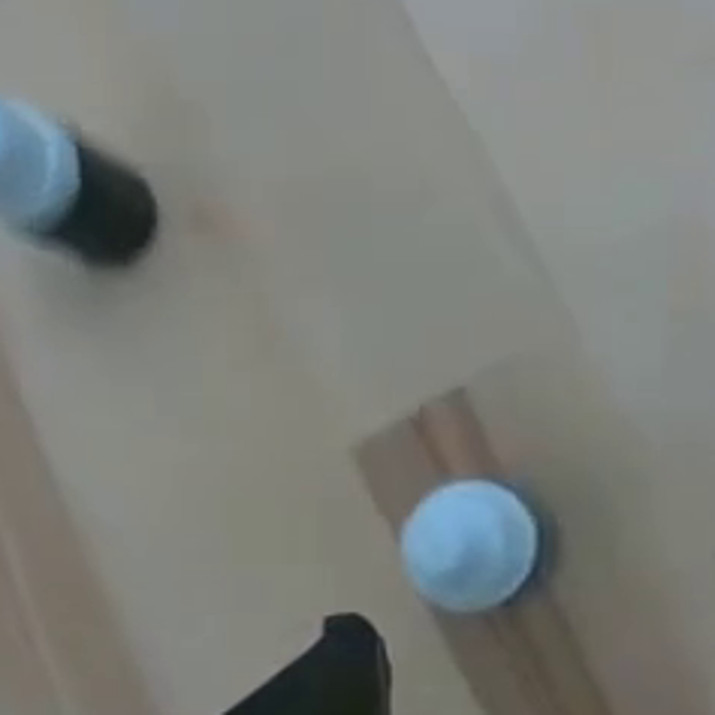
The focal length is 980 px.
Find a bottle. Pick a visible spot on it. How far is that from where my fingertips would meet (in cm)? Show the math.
Where the fingertips would meet: at (564, 650), depth: about 10.9 cm
Bottle: at (1, 158), depth: about 14.0 cm
Forward = object depth - fingertip depth = 14.0 - 10.9 = 3.1 cm
Right of the fingertips: about -7.8 cm
Down from the fingertips: about -6.6 cm
Distance = sqrt(forward^2 + right^2 + down^2) = sqrt(3.1^2 + (-7.8)^2 + (-6.6)^2) = 10.7 cm
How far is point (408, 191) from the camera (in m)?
0.168
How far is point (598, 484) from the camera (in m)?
0.161
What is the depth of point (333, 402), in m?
0.170
